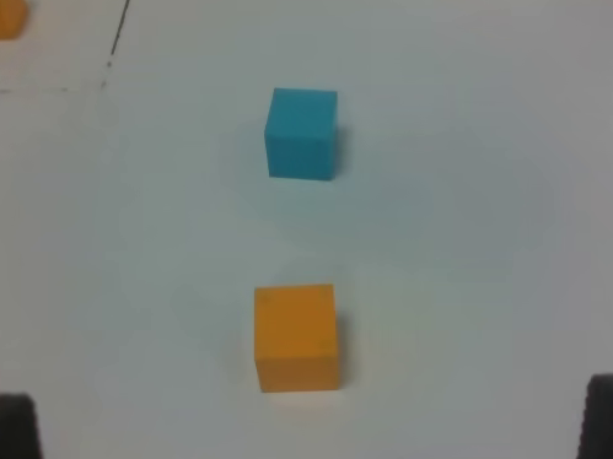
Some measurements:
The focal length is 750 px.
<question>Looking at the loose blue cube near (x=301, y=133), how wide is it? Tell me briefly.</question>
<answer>Roughly 4.3 cm.</answer>
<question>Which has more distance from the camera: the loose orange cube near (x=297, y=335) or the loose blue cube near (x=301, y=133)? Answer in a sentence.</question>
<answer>The loose blue cube is the farther one.</answer>
